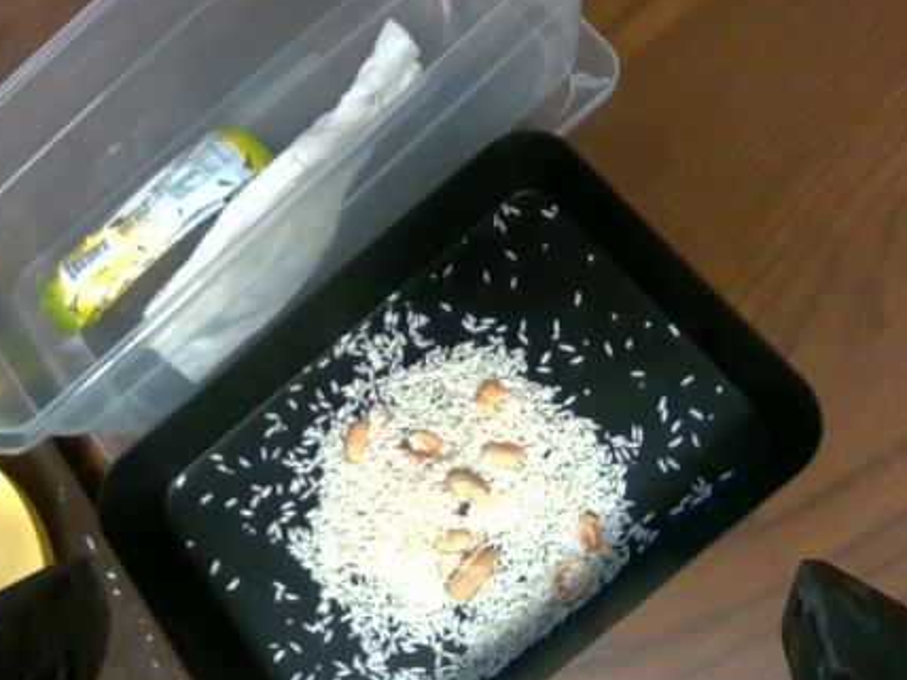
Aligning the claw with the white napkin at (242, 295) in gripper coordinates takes 3.4 in to the left and 1.0 in down.
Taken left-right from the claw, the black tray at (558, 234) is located 2.2 in to the right.
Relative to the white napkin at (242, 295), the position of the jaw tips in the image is lower.
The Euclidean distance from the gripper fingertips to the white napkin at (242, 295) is 9.2 in.
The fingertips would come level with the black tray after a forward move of 10.1 in.
